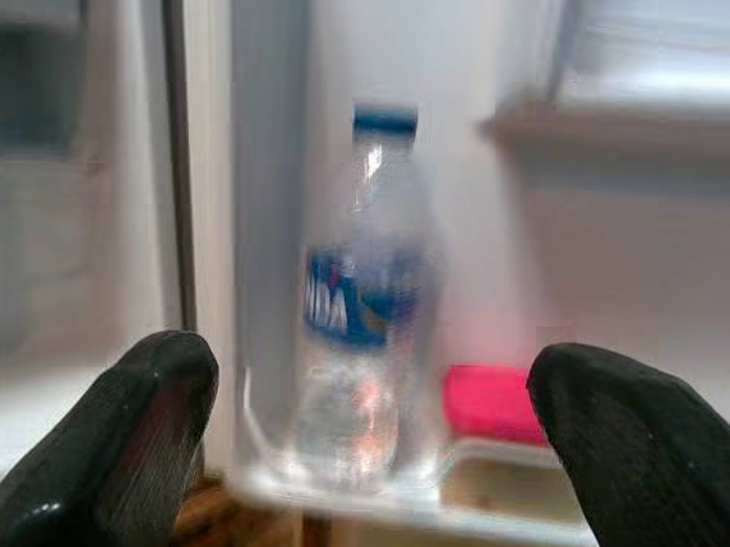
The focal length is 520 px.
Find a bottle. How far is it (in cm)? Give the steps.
Position in the image: (366, 292)
Opposite edges: (352, 487), (380, 109)
Size in pixels = √((380 − 352)² + (487 − 109)²) = 379 px
True size ≈ 19.1 cm
Depth = focal length × true size / size in pixels = 520 × 19.1 / 379 = 26.2 cm
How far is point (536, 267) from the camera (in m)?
0.28
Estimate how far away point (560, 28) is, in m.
0.19
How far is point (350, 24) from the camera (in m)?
0.24
